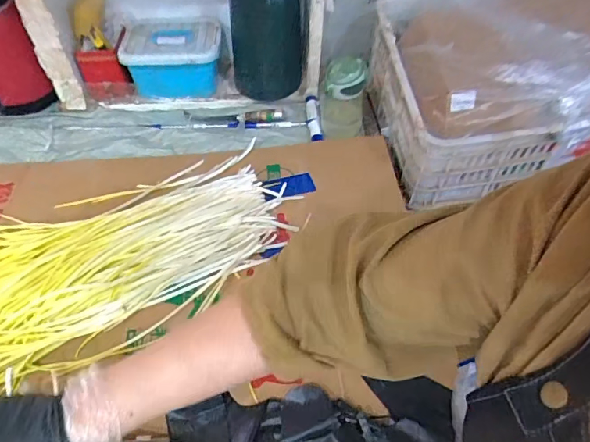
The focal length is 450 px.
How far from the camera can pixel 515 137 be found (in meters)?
0.723

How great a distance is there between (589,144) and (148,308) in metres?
0.764

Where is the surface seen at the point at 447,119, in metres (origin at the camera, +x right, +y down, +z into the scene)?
(0.264, -0.177, 0.803)

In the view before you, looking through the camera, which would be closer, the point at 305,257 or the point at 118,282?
the point at 305,257

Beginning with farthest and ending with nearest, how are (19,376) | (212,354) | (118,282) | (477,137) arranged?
(477,137), (118,282), (19,376), (212,354)

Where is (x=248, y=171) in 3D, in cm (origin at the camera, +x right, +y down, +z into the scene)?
(-8.7, -9.0, 81.7)

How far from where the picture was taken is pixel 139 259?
0.668 meters

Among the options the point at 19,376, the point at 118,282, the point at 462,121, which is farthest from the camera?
the point at 462,121

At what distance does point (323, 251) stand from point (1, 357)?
48.0 cm

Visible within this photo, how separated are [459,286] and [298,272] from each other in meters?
0.118

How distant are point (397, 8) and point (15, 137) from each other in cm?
81.8

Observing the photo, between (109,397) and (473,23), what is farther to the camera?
(473,23)

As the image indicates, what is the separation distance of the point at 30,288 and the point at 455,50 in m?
0.803

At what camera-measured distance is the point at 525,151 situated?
30.41 inches

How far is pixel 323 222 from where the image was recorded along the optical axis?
771 millimetres

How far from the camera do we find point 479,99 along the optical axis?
2.555 ft

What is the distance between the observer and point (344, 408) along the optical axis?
55.6cm

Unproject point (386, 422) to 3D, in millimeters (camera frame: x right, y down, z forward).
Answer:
(110, 245, 552)

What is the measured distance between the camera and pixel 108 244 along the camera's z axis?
0.671 metres

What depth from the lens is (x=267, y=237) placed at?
0.718 metres

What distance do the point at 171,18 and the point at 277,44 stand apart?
247 mm

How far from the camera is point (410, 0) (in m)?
0.940

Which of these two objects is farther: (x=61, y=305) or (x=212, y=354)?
(x=61, y=305)
